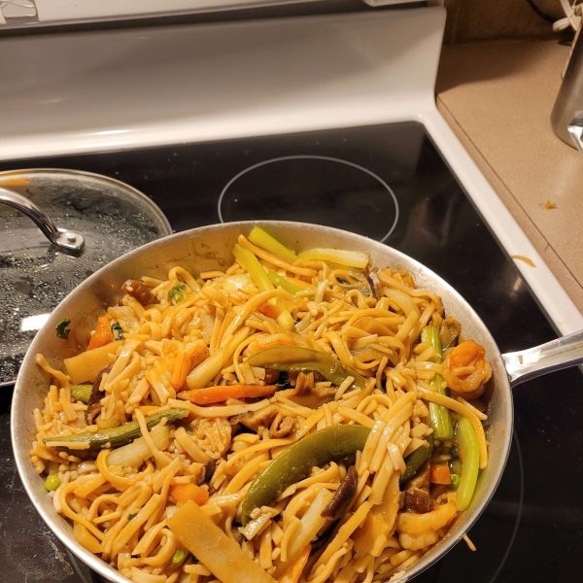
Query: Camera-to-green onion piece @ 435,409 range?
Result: 18.1 in.
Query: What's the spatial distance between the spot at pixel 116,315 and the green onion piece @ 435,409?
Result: The distance is about 7.9 in.
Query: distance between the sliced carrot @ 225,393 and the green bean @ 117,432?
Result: roughly 2.4 in
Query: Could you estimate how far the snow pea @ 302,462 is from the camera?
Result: About 16.8 in from the camera.
